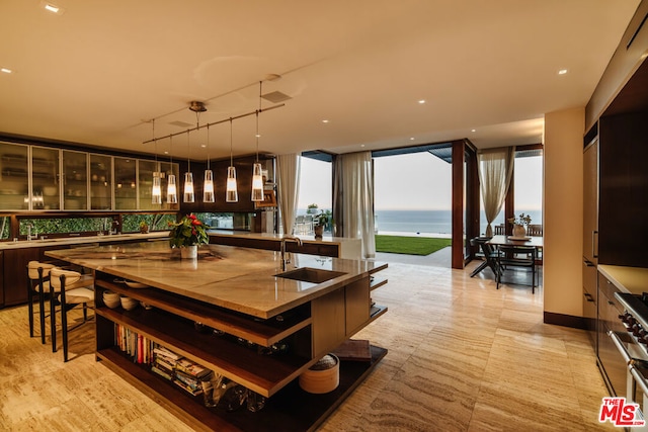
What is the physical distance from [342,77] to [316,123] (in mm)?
1566

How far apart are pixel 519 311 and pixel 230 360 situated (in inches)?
151

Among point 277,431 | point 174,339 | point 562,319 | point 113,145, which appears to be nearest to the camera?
point 277,431

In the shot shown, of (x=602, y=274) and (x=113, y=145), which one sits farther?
(x=113, y=145)

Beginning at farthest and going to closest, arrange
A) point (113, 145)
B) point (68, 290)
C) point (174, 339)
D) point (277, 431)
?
point (113, 145)
point (68, 290)
point (174, 339)
point (277, 431)

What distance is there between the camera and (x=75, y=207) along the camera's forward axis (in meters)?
5.07

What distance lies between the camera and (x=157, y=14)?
1.70 metres

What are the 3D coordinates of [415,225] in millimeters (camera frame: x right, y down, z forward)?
(7489, 745, 24406)

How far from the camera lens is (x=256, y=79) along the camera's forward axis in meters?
2.58

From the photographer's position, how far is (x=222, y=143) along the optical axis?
5.27 metres

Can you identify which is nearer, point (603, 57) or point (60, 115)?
point (603, 57)

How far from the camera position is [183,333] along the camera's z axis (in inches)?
86.7

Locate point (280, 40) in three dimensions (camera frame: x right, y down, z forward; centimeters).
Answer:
(-29, -116, 198)

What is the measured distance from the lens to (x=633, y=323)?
61.1 inches

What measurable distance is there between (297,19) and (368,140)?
359cm

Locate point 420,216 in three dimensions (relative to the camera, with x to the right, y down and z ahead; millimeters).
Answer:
(10595, 0, 32719)

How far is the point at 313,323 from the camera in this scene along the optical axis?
1.81m

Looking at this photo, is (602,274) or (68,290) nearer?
(602,274)

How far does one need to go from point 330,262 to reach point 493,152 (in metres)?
6.53

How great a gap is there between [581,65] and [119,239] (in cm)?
666

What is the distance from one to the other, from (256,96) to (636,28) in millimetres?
2769

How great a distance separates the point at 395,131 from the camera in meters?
4.54

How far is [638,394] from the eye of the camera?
155 cm
